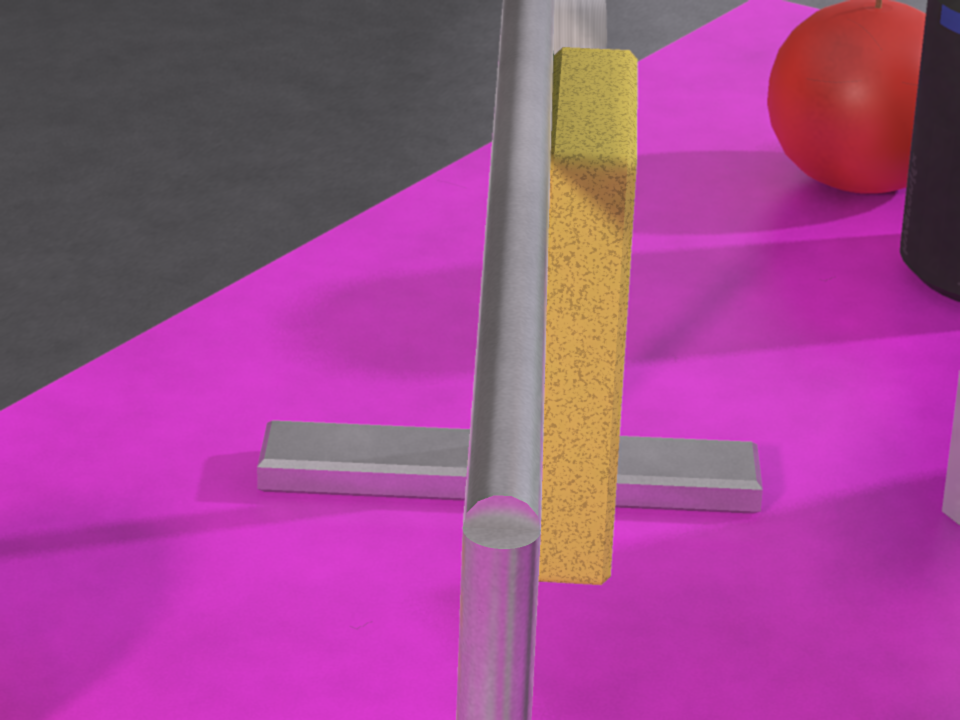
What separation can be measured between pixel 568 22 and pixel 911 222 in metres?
0.381

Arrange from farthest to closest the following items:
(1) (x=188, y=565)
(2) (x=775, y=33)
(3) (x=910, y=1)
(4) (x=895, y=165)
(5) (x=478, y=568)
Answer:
(3) (x=910, y=1) → (2) (x=775, y=33) → (4) (x=895, y=165) → (1) (x=188, y=565) → (5) (x=478, y=568)

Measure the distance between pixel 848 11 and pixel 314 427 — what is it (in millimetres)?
321

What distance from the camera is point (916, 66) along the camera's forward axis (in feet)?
3.494

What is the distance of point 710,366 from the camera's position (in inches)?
38.01

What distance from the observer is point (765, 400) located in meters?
0.944

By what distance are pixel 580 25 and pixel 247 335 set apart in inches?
13.00

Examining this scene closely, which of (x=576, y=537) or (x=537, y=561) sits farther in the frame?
(x=576, y=537)

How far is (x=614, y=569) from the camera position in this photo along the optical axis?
0.840m

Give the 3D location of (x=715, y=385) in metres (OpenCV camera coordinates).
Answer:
(0.082, 0.009, 0.952)

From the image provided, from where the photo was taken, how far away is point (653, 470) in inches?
34.32

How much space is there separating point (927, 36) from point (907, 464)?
17.9cm

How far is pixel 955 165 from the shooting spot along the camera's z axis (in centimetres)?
99.4

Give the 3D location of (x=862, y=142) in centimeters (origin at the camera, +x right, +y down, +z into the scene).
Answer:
(14.9, -8.5, 106.9)

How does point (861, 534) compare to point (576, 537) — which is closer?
point (576, 537)

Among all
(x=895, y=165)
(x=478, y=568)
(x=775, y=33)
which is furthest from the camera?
(x=775, y=33)

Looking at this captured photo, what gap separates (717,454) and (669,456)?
0.62 inches

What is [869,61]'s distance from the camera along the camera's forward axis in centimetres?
106.4

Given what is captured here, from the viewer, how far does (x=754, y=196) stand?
110.3 cm

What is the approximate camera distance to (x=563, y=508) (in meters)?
0.613

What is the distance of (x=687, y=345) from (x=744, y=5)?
1.219ft

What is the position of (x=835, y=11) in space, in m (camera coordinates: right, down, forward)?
(0.141, -0.138, 1.086)
